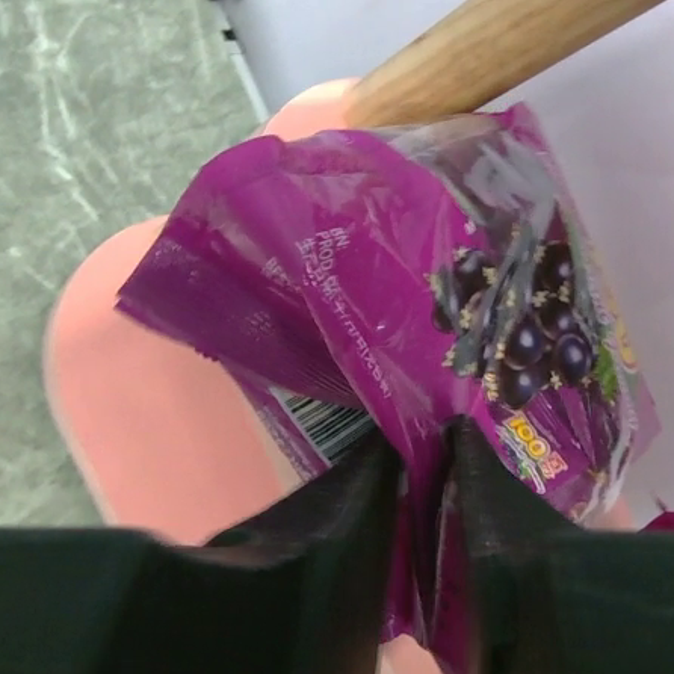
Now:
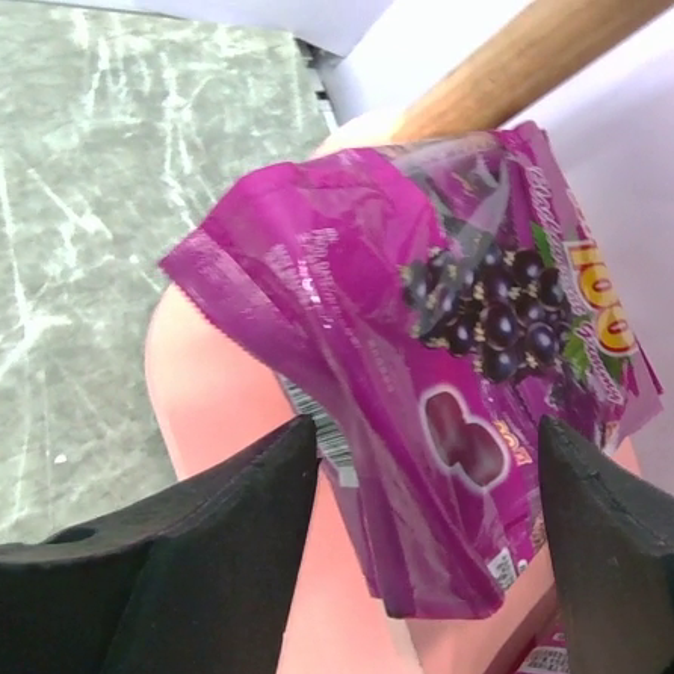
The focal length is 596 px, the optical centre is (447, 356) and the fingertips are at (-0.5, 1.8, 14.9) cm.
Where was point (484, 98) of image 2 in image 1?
[465, 77]
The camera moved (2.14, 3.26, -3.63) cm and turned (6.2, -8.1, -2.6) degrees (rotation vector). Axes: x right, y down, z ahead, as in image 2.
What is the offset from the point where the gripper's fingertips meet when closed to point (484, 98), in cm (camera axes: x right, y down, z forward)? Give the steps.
In image 1: (465, 77)
Lens distortion: small
With the camera's turn undone = (465, 77) rotated by (-6.2, 8.1, 2.6) degrees = (559, 152)
Parallax in x = 559 - 484 = 75 px
Pixels from centre = 559 - 447 = 112 px
Depth = (focal length * move right - pixels from centre * move ahead) / parallax = (596 * 2.14 - 112 * (-3.63)) / 75 = (1275.44 - (-406.56)) / 75 = 1682 / 75 = 22.4 cm
Right of the camera = (x - centre x) * depth / focal length = (484 - 447) * 22.4 / 596 = 1.4 cm
Down from the camera = (y - centre y) * depth / focal length = (98 - 356) * 22.4 / 596 = -9.7 cm
Offset = (right, down, depth) - fingertips = (1.4, -9.7, 22.4) - (-0.5, 1.8, 14.9) = (1.9, -11.5, 7.5) cm
If I closed now, would that point be between the fingertips? no
